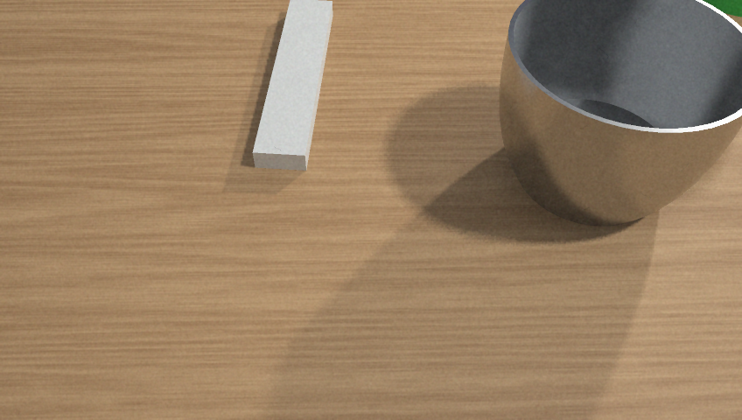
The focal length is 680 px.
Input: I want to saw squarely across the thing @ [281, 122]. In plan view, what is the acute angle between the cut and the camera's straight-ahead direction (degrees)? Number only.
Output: 86
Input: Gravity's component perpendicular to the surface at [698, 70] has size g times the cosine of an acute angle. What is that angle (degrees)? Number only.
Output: 84
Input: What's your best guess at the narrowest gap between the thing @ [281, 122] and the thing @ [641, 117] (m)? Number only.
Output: 0.066
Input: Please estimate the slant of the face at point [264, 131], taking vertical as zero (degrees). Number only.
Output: 90
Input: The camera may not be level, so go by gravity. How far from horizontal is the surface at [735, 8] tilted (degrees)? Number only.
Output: 87
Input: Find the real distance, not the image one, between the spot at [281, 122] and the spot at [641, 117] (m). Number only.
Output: 0.129
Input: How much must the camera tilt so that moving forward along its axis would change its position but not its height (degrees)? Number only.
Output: 50
